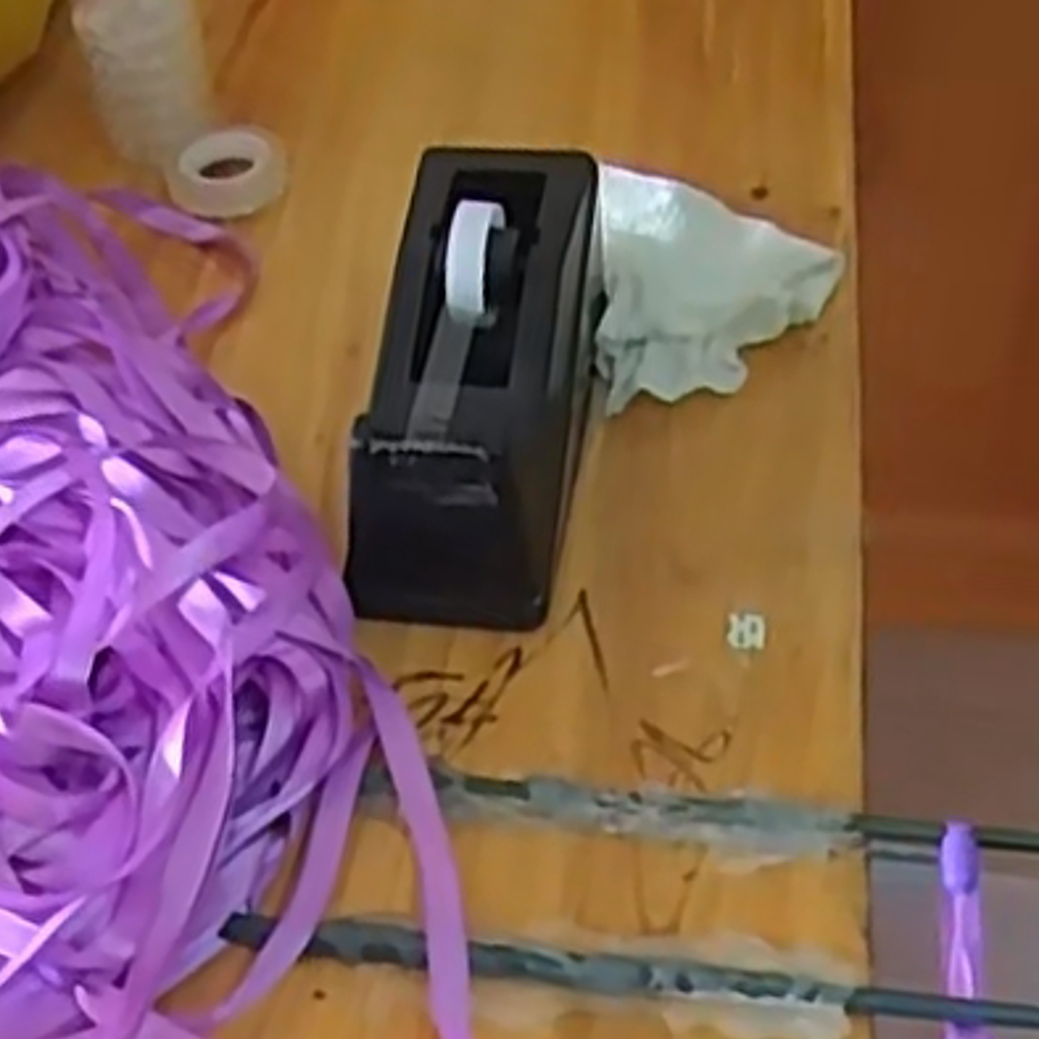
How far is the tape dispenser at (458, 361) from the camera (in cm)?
49.1
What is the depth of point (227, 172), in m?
0.62
